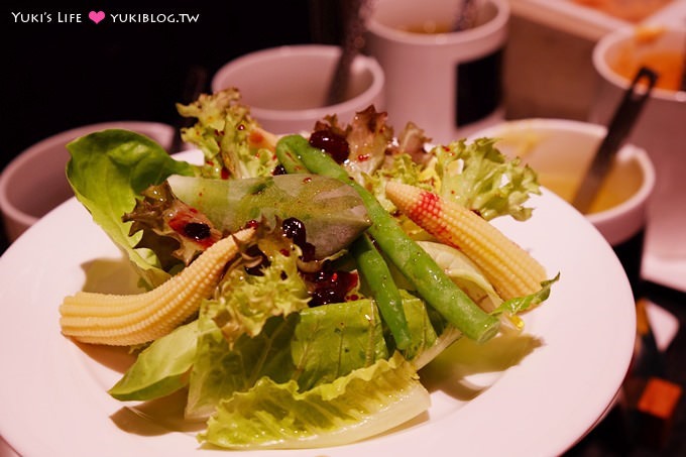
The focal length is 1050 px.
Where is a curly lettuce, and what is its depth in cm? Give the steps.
Location: (484, 179)
Edges: (432, 152), (528, 199)
Apparent size = √((528 - 432)² + (199 - 152)²) = 107 px
True size ≈ 4.4 cm
Distance = focal length · true size / apparent size = 1050 · 4.4 / 107 = 43.2 cm
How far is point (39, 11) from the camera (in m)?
0.619
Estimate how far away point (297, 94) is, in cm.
61.6
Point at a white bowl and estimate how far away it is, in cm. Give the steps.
Location: (572, 161)
Edges: (501, 123), (645, 208)
Apparent size = √((645 - 501)² + (208 - 123)²) = 167 px
True size ≈ 8.9 cm
Distance = focal length · true size / apparent size = 1050 · 8.9 / 167 = 56.0 cm
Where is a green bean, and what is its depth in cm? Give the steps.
Location: (405, 250)
Edges: (292, 135), (487, 339)
Apparent size = √((487 - 292)² + (339 - 135)²) = 282 px
True size ≈ 10.5 cm
Distance = focal length · true size / apparent size = 1050 · 10.5 / 282 = 39.1 cm
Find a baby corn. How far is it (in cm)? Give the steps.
Location: (150, 304)
Edges: (70, 336), (253, 233)
Apparent size = √((253 - 70)² + (336 - 233)²) = 210 px
True size ≈ 7.8 cm
Distance = focal length · true size / apparent size = 1050 · 7.8 / 210 = 39.0 cm
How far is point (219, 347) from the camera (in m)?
0.378
